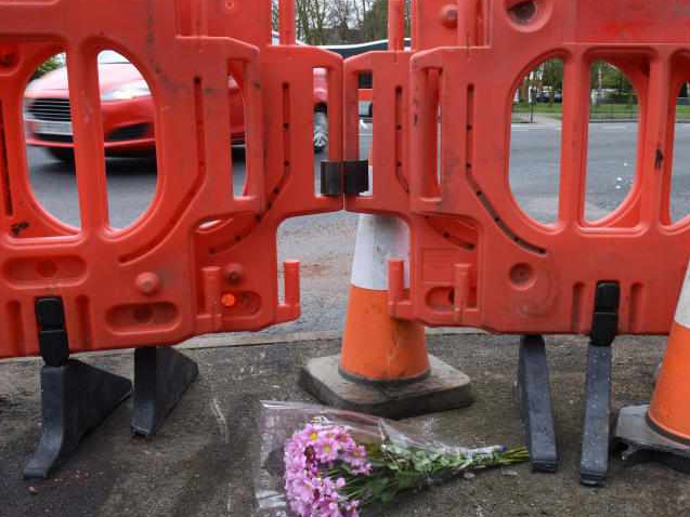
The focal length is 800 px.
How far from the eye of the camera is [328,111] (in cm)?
319

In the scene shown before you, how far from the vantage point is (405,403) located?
11.2 feet

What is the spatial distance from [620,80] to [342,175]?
4554 centimetres

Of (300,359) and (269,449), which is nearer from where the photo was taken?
(269,449)

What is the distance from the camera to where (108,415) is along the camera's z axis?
3.47 m

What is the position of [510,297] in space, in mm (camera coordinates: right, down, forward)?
(652, 155, 3141)

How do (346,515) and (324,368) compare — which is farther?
(324,368)

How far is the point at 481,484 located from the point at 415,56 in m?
1.57

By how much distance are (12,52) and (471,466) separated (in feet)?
8.13

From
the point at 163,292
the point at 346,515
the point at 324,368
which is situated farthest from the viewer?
the point at 324,368

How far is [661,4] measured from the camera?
2.95 meters

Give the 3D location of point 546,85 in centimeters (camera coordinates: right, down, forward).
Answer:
(1089, -933, 4340)

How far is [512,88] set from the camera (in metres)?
2.96

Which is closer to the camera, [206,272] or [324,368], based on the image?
[206,272]

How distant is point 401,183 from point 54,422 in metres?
1.62

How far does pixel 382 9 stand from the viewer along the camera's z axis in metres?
38.5

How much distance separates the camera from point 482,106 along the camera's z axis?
2980 mm

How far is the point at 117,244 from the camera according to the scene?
120 inches

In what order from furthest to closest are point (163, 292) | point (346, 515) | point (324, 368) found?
point (324, 368) > point (163, 292) > point (346, 515)

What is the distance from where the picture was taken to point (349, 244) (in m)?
6.95

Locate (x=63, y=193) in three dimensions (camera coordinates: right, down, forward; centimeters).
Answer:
(-317, -74, 921)

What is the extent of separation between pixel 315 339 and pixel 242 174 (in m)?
7.34

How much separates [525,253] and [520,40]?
798 mm
